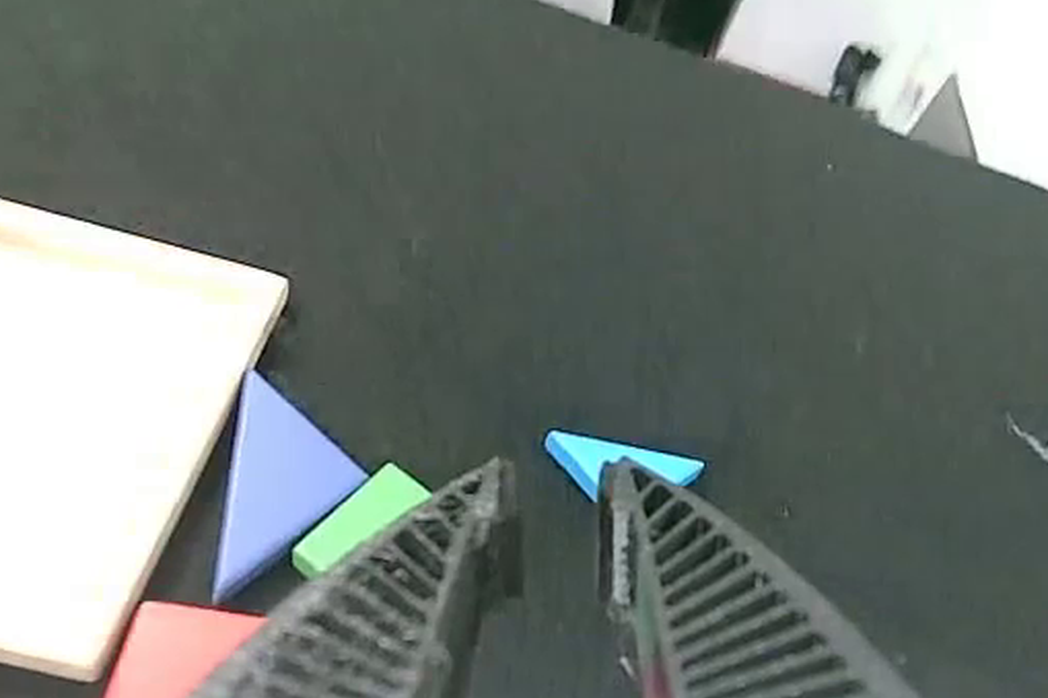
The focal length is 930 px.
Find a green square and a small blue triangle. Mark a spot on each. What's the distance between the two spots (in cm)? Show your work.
Green square: at (388, 493), depth ≈ 23.6 cm
Small blue triangle: at (293, 476), depth ≈ 23.4 cm
Offset in the image plane ≈ 2.4 cm
Depth offset = 23.6 - 23.4 = 0.2 cm
Total distance = sqrt(offset in the image plane^2 + depth offset^2) = sqrt(2.4^2 + 0.2^2) = 2.4 cm
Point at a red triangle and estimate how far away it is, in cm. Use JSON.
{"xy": [173, 647], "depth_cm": 20.0}
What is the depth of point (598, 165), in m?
0.346
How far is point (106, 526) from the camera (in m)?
0.217
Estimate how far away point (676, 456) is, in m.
0.277
